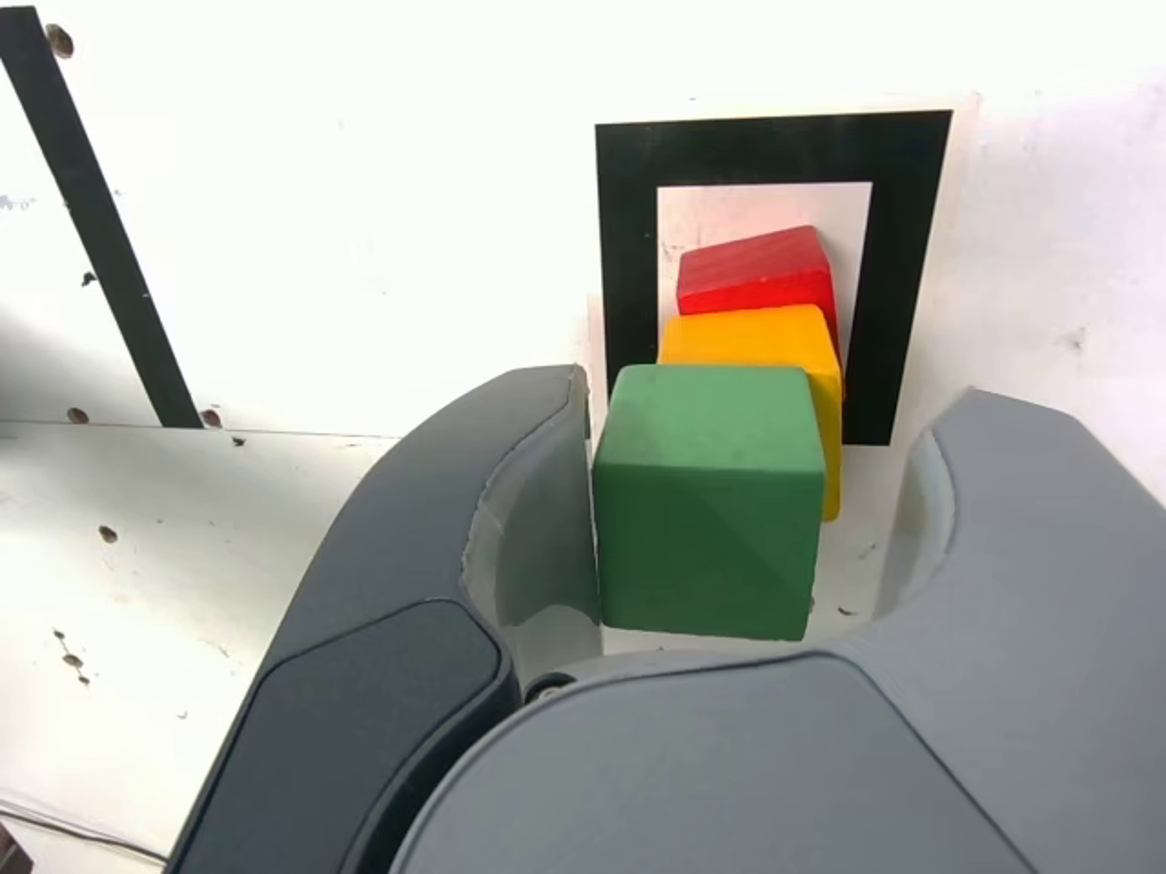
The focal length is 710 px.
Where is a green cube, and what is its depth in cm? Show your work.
Pixel: (711, 468)
Edge pixels: (596, 502), (820, 502)
Apparent span = 820 − 596 = 224 px
True span ≈ 3.6 cm
Distance from the camera = focal length × true span ÷ apparent span = 710 × 3.6 ÷ 224 = 11.4 cm
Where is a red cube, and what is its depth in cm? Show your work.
Pixel: (778, 268)
Edge pixels: (678, 307), (832, 287)
Apparent span = √((832 − 678)² + (307 − 287)²) = 155 px
True span ≈ 3.9 cm
Distance from the camera = focal length × true span ÷ apparent span = 710 × 3.9 ÷ 155 = 17.9 cm
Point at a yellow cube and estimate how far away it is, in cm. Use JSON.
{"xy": [791, 335], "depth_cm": 17.0}
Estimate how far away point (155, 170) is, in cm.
23.7
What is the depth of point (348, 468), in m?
0.290
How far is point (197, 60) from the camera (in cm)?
21.6
